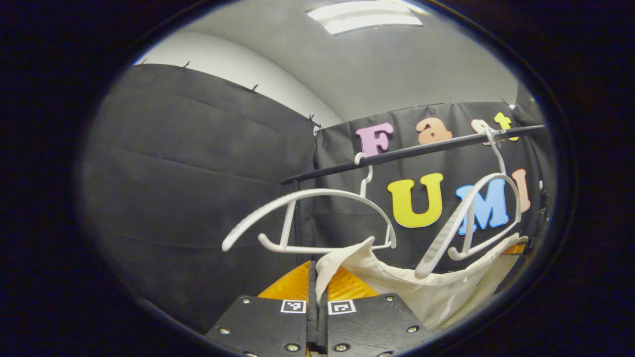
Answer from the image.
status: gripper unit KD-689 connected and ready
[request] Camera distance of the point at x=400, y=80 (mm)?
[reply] roughly 1400 millimetres
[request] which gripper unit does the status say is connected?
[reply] the status says unit KD-689 is connected.
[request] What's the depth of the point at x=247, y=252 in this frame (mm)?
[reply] roughly 629 millimetres
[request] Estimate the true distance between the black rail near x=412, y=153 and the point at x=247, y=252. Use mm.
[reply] roughly 770 millimetres
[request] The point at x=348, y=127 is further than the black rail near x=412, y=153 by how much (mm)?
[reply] roughly 883 millimetres
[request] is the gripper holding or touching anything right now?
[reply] yes, it seems to be pinching the edge of a cream-coloured piece of fabric.
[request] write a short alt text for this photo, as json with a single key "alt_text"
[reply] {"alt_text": "fisheye view of a gripper holding pale cloth below white hangers on a dark rail, with colourful letters on a black backdrop"}
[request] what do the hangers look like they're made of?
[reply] they look like they're made of white plastic.
